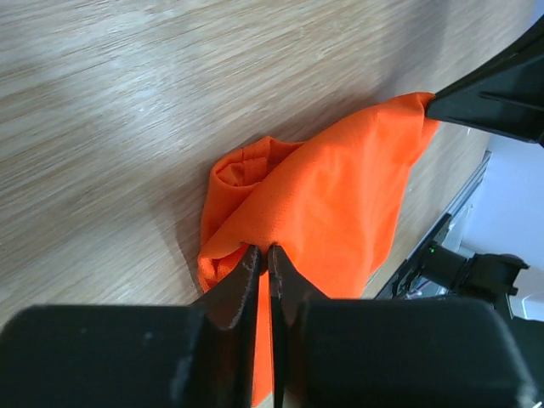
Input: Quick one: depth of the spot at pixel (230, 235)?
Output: Approx. 15 cm.
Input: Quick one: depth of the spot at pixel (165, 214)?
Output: Approx. 16 cm.
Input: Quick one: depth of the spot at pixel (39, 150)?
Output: Approx. 11 cm.
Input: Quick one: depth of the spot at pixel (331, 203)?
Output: Approx. 21 cm.
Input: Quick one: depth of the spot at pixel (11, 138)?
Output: Approx. 10 cm.
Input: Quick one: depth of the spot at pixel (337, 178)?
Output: Approx. 20 cm.
